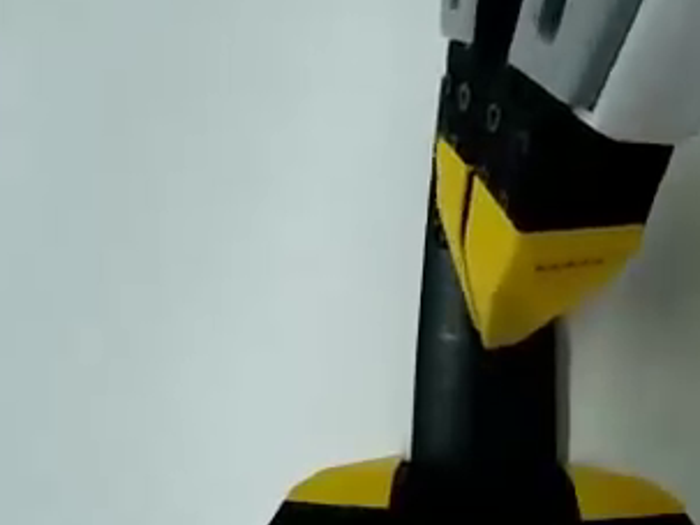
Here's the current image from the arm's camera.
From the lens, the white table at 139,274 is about 18cm away.
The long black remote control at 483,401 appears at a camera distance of 11cm.
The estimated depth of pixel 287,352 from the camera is 15cm.
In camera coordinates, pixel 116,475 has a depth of 15cm.
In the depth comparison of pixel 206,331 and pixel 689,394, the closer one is pixel 689,394.
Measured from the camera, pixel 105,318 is 18cm away.
